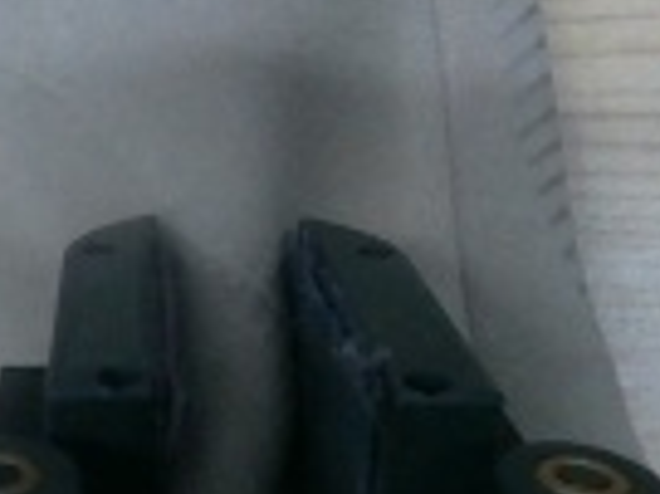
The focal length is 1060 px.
Depth check: is point (x=290, y=51) in front of point (x=330, y=330) from the camera's point of view? no
What's the z-distance of point (x=149, y=369) from the camera? A rough figure will do. 76 mm
Say which is more distant from the camera: point (x=80, y=481) or point (x=2, y=291). point (x=2, y=291)
How far does the camera sit from point (x=144, y=70)? A rough figure will do. 113 mm
Estimate depth: point (x=501, y=300). A rough figure will do. 103 mm
